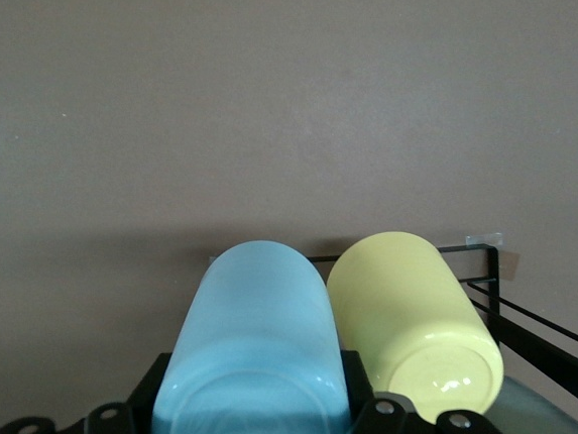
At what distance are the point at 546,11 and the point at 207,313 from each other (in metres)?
0.35

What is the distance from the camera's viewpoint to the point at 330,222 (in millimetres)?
319

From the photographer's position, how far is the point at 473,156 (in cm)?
32.0

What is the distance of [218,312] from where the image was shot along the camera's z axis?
5.43 inches

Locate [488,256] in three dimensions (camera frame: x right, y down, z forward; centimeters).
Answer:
(16.8, 3.4, 32.9)

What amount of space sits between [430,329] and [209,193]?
0.671 ft

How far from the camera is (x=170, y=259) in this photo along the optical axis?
0.31m

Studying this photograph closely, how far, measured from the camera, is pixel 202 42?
299 mm

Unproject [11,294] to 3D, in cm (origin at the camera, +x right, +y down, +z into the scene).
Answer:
(-22.5, 6.2, 31.1)

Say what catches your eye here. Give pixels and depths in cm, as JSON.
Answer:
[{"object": "light blue cup", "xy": [254, 363], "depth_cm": 11.3}]

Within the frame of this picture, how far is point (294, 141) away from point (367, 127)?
6.0cm

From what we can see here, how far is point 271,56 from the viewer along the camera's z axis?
0.30 m

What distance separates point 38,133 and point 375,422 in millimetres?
316

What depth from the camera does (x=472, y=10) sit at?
307mm

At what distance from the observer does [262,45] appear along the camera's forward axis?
302mm

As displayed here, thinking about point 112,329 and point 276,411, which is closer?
point 276,411

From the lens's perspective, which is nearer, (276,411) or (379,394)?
(276,411)

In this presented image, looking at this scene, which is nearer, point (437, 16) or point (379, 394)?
point (379, 394)
